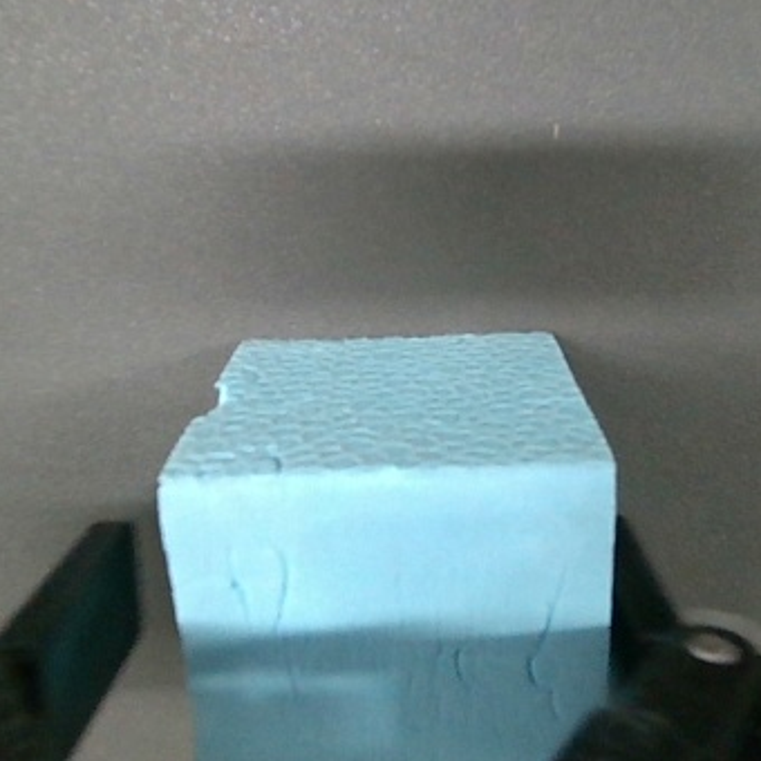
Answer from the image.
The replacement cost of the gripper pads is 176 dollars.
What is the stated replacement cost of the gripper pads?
176 dollars.

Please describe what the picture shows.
The picture shows a light blue block with a textured top and a few surface marks, positioned between dark gripper fingers against a plain grey surface.

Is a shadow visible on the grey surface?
Yes, it is.

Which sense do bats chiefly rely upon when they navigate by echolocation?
Bats that navigate by echolocation chiefly rely upon their hearing.

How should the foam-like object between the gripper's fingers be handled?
It should be gripped gently and evenly by its sides, as its surface appears easily dented.

The gripper needs to line up with the blue block at x=390, y=571; what side-to-side move does that take?
right 7 millimeters

